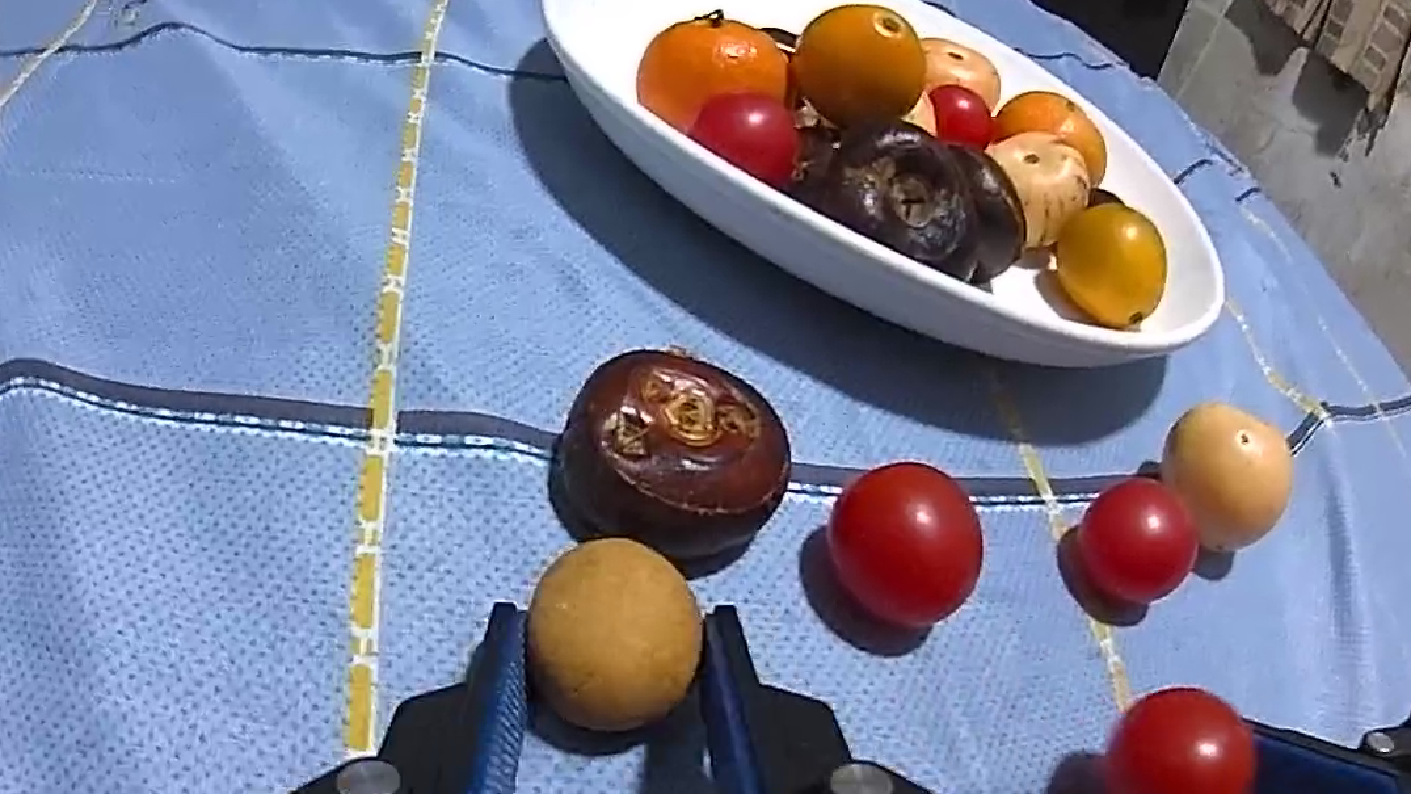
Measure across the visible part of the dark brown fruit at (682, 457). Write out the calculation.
Actual span ≈ 4.1 cm
Opposite edges: (567, 418), (783, 492)
Span in the image = √((783 - 567)² + (492 - 418)²) = 228 px
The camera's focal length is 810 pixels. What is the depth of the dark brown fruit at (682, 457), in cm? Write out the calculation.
Depth = focal length · actual span / span in the image = 810 · 4.1 / 228 = 14.6 cm
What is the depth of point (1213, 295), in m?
0.205
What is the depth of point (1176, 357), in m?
0.246
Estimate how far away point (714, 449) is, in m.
0.140
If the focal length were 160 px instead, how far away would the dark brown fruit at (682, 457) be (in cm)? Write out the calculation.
Depth = focal length · actual span / span in the image = 160 · 4.1 / 228 = 2.9 cm
